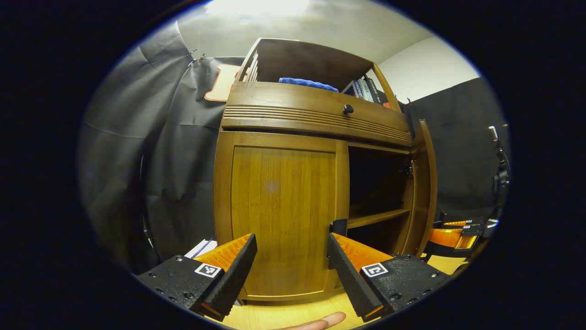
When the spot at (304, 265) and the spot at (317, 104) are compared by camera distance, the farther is the spot at (317, 104).
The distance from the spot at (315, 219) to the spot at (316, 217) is 0.5cm.
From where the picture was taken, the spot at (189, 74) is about 49.6cm away.
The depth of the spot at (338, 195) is 27.9cm.
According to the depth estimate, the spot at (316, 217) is 26.7cm from the camera.
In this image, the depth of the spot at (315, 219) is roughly 26.6cm.
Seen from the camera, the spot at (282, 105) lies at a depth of 28.4cm.
